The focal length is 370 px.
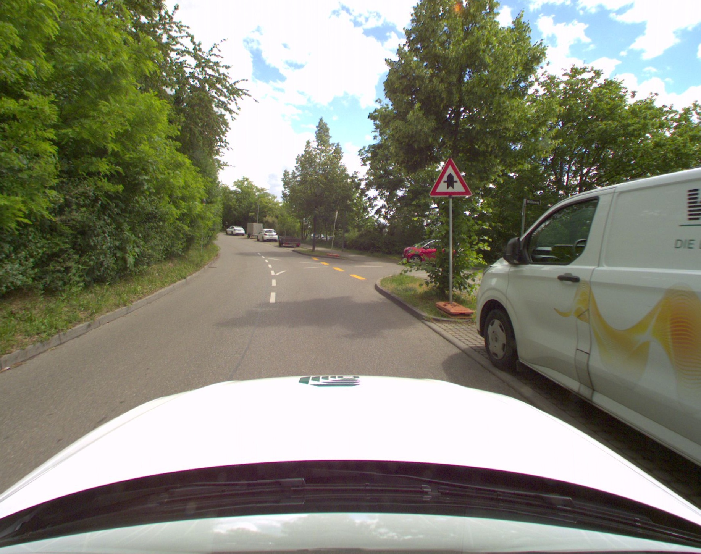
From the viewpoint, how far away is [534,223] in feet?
12.8

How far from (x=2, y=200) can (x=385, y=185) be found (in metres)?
22.6

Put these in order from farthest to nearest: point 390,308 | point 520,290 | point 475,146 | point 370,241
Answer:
1. point 370,241
2. point 475,146
3. point 390,308
4. point 520,290

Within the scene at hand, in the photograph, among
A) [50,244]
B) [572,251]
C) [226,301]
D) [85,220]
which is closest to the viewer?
[572,251]

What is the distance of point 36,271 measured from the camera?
17.2 feet

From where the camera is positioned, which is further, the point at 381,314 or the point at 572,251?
the point at 381,314

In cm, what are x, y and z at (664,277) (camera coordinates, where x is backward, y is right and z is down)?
(-236, 186, -1)

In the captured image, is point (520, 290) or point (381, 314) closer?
point (520, 290)

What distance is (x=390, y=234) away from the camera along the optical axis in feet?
93.7

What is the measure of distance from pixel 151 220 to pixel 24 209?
6050mm

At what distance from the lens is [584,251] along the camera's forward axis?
3.09m

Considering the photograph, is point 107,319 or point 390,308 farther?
point 390,308

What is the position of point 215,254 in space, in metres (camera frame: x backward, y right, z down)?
(-21.50, -8.08, -1.32)

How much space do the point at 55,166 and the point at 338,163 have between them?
74.7 feet

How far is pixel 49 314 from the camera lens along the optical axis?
5267mm

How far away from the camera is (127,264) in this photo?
8.35 m

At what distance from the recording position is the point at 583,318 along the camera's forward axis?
9.90 ft

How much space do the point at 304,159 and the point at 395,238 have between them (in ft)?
30.1

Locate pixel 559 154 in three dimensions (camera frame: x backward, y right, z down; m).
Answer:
(-24.56, 13.64, -8.01)

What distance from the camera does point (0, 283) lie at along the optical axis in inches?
166

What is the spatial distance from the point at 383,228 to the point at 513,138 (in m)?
18.6

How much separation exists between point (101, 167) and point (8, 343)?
10.1ft

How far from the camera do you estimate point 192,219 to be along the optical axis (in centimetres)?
1417
